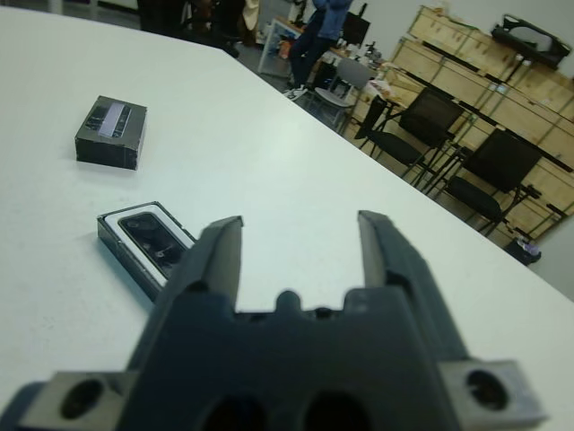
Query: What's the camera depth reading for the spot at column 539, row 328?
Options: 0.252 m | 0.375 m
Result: 0.375 m
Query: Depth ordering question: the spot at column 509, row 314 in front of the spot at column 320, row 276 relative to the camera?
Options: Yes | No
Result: No
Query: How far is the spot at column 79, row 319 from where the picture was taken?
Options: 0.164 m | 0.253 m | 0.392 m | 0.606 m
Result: 0.164 m
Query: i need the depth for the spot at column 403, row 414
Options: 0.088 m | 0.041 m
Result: 0.041 m
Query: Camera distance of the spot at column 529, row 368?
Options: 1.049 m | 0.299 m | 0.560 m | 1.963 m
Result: 0.299 m
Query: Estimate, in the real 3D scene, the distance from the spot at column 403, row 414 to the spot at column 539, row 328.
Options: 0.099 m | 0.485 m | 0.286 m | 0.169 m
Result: 0.485 m
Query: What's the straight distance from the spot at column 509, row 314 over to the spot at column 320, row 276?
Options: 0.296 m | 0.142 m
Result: 0.296 m
